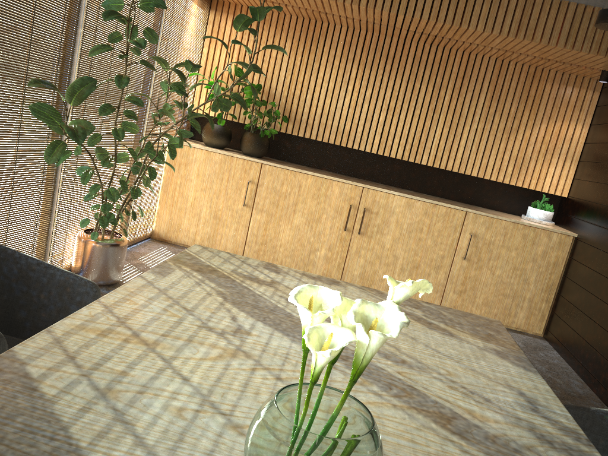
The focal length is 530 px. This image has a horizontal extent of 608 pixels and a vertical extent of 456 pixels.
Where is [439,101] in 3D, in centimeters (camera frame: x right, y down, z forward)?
(167, -156, 650)

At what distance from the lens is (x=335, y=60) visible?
21.6 ft

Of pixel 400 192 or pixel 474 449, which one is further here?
pixel 400 192

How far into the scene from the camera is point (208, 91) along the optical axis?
6825mm

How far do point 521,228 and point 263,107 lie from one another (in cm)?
346

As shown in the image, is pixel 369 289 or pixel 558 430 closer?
pixel 558 430

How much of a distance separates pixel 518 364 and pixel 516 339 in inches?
152

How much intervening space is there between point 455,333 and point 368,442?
165 centimetres

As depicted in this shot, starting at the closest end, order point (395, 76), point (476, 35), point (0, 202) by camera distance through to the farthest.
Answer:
point (0, 202) → point (476, 35) → point (395, 76)

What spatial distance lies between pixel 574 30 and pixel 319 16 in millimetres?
2763

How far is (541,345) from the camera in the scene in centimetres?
586

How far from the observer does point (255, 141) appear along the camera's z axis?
6372mm

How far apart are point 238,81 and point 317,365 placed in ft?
11.4

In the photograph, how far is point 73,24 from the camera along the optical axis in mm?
4039

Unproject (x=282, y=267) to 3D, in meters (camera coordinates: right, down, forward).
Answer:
(-0.13, 0.23, 3.05)

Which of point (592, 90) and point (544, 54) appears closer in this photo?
point (544, 54)

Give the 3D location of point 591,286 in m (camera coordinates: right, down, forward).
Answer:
(2.92, 0.59, 5.34)

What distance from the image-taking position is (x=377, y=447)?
1054 millimetres

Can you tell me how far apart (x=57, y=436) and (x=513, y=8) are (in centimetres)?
547

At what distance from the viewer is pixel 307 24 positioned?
21.5 feet

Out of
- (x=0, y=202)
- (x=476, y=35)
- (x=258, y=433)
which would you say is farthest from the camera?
(x=476, y=35)

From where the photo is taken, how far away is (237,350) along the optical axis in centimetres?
184

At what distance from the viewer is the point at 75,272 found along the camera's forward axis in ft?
15.1
